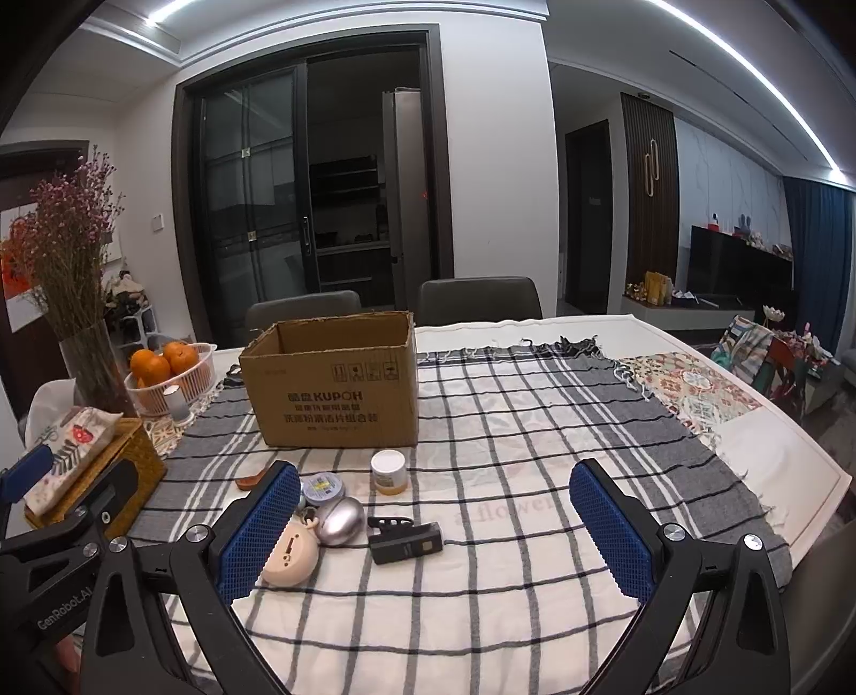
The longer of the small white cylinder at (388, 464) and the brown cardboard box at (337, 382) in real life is the brown cardboard box.
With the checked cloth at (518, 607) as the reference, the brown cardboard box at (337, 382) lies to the left in the picture.
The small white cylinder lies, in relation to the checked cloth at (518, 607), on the left side of it in the image.
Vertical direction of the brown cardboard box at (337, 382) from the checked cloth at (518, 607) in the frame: up
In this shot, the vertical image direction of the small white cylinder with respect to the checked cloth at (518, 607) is up.
